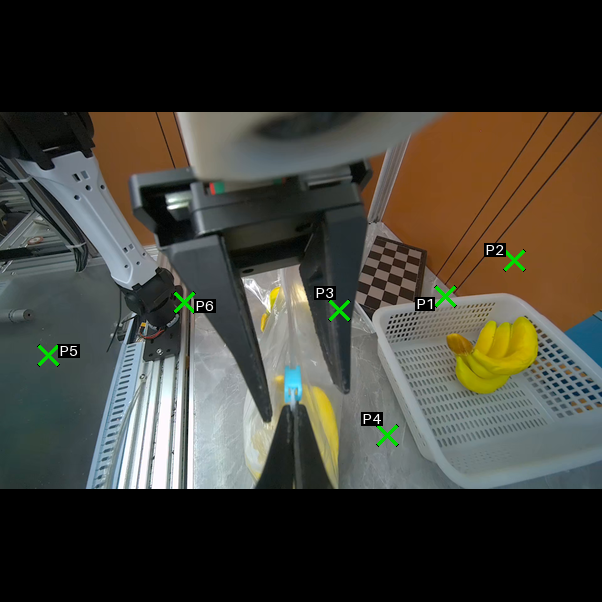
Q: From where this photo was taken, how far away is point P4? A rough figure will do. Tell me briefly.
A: Approximately 38 cm.
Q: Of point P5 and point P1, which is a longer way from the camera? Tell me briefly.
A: I'd go with point P1.
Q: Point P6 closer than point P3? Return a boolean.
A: False
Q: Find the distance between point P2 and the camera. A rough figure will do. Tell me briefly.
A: 48 cm, roughly.
